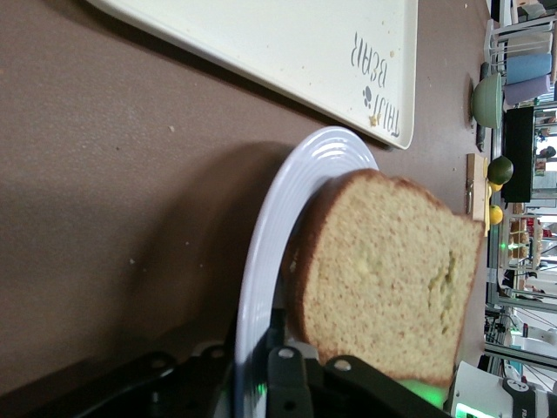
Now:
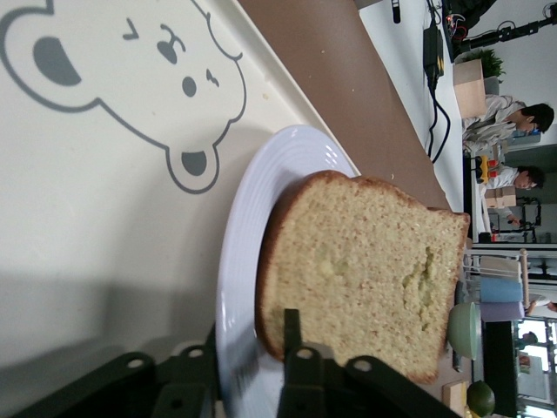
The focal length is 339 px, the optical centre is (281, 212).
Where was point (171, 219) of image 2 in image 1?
out of view
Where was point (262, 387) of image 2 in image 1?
out of view
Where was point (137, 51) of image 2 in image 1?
out of view
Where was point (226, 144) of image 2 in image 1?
out of view
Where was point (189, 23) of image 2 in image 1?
out of view
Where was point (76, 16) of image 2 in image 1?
out of view
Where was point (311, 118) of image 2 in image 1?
out of view
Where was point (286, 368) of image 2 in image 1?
on the gripper
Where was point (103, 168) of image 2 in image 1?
out of view
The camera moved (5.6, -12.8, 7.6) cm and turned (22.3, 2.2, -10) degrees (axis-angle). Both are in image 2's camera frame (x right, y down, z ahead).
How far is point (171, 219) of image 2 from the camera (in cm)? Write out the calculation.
Same point in image 1: out of view, so can't triangulate
Depth ≈ 16.0 cm
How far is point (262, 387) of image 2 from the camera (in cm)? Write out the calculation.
Same point in image 1: out of view, so can't triangulate
Depth ≈ 14.3 cm
